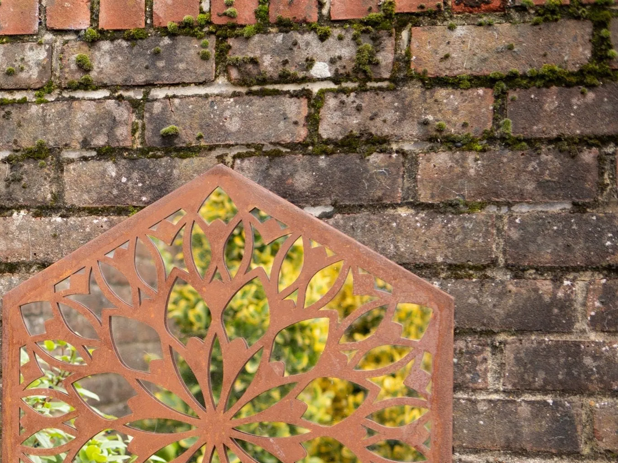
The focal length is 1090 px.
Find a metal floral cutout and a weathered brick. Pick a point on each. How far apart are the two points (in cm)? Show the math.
Metal floral cutout: pixel (233, 422), depth ≈ 137.4 cm
Weathered brick: pixel (499, 47), depth ≈ 132.9 cm
Offset across the image ≈ 56.1 cm
Depth offset = 137.4 - 132.9 = 4.5 cm
Straight-line distance = sqrt(offset across the image^2 + depth offset^2) = sqrt(56.1^2 + 4.5^2) = 56.3 cm
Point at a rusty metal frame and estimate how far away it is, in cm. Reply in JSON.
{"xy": [223, 421], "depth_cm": 137.4}
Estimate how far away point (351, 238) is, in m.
1.346
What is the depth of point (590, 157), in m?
1.317
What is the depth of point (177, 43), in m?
1.387
